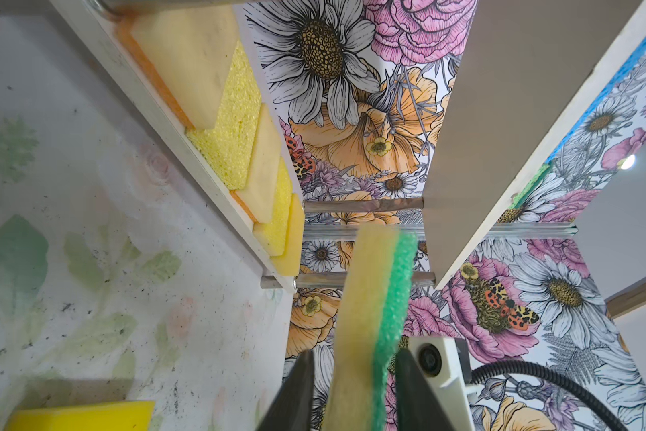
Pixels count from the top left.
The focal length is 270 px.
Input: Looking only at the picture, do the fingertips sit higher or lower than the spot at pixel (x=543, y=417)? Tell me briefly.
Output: In the picture, the fingertips appear higher than the spot at pixel (x=543, y=417).
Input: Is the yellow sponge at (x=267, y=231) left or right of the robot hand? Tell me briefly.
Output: From what I can see, left.
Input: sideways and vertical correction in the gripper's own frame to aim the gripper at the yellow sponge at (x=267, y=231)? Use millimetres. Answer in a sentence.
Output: It's 111 mm to the left and 82 mm down in the gripper's frame.
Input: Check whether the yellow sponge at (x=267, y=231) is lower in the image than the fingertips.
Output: No.
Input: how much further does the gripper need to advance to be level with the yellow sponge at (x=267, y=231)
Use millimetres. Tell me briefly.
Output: 226 mm along the approach axis.
